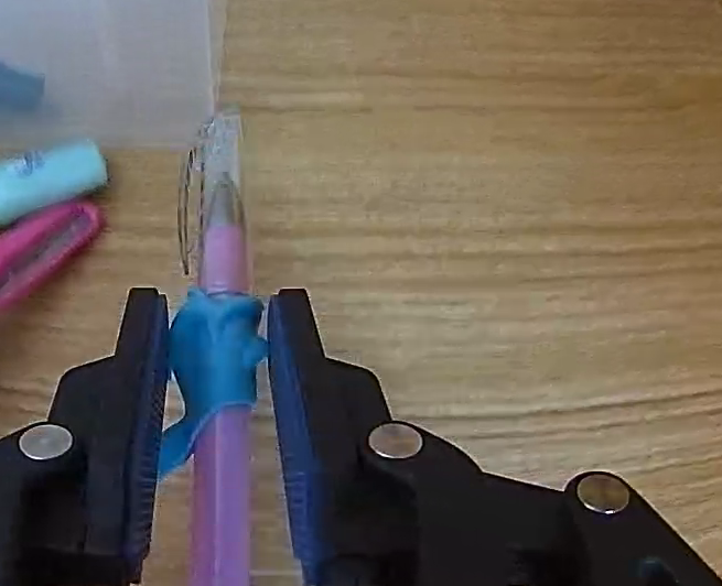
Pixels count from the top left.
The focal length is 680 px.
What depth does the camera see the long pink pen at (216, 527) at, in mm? I'd estimate 102 mm.
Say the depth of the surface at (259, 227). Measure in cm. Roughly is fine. Estimated at 19 cm.
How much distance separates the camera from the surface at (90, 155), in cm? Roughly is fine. 18 cm, roughly.
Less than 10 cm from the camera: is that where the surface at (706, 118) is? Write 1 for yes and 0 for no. 0
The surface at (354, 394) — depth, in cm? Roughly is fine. Its depth is about 9 cm.
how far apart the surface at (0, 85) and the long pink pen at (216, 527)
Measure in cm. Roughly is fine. approx 15 cm
